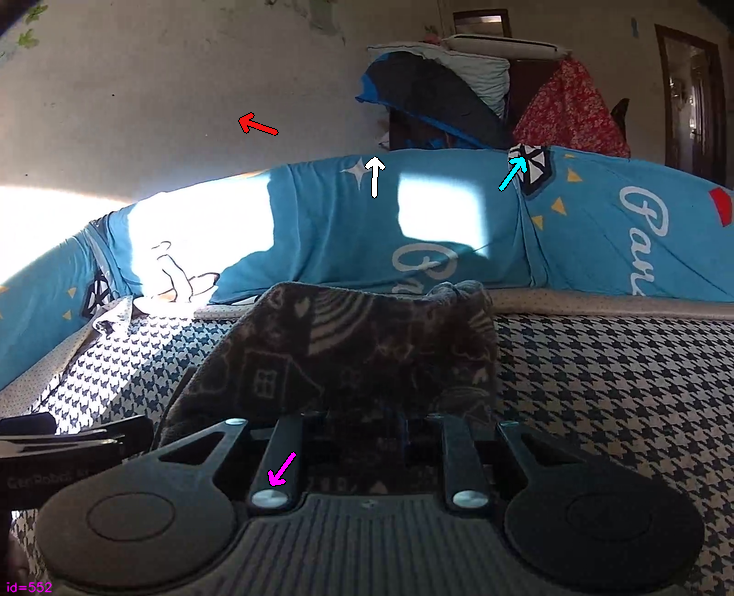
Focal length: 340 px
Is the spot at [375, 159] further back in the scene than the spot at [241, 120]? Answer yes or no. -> No.
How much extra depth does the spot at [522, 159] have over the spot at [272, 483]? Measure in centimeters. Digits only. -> 27.7
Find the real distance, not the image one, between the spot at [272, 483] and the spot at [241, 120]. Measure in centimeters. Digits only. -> 107.6
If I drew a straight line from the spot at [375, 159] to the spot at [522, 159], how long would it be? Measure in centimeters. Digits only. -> 17.7
